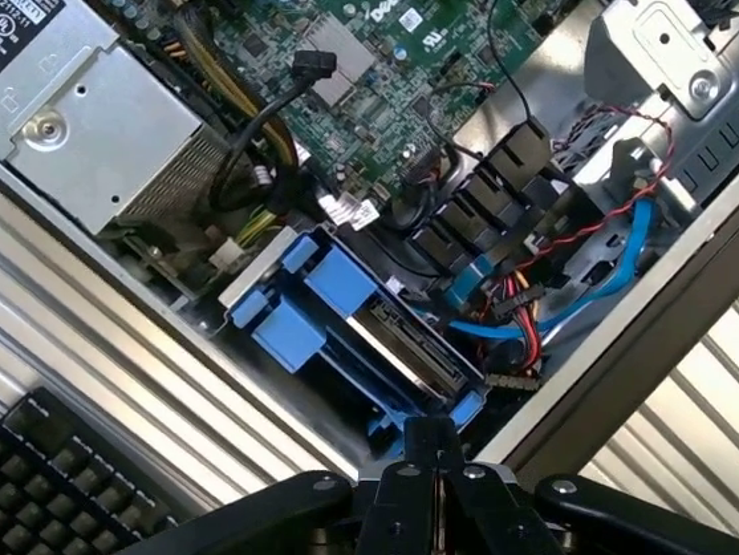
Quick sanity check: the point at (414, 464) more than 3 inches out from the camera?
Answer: yes
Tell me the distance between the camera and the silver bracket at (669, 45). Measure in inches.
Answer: Roughly 11.7 inches.
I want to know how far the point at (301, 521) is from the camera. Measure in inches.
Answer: 3.7 inches.
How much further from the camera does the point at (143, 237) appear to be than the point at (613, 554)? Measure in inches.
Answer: 6.3 inches.
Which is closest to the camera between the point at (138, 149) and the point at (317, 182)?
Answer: The point at (138, 149) is closer.
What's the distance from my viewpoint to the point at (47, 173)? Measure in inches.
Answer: 8.2 inches, roughly.
